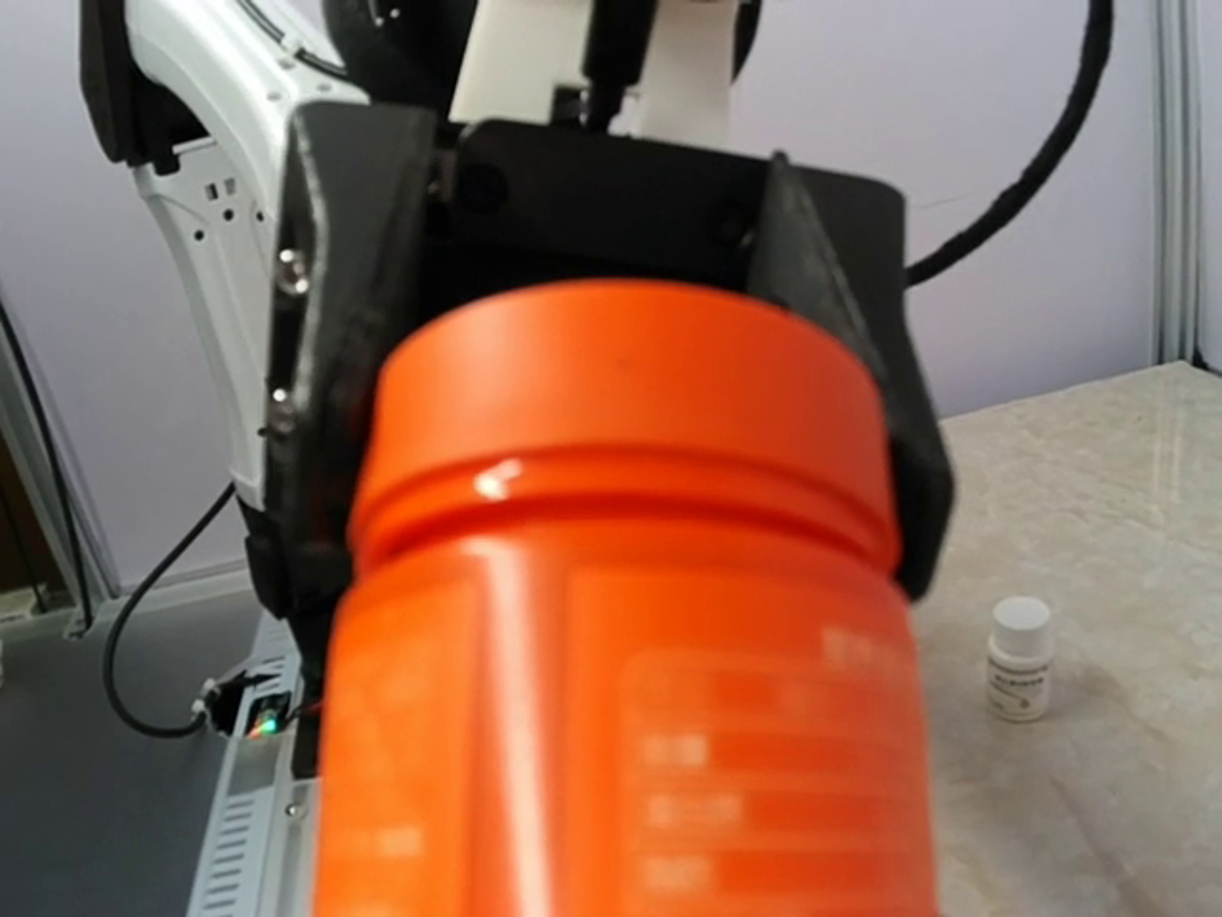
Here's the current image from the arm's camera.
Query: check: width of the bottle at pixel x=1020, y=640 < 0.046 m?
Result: yes
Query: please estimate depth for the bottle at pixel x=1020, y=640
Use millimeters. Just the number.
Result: 450
